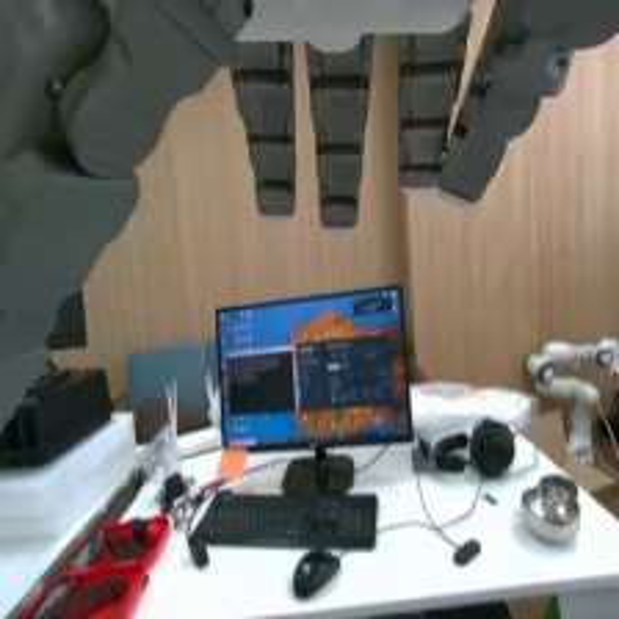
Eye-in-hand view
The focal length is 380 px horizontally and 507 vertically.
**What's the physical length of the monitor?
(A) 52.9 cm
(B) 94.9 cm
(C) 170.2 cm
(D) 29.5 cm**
A

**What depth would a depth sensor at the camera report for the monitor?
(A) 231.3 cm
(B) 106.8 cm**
B

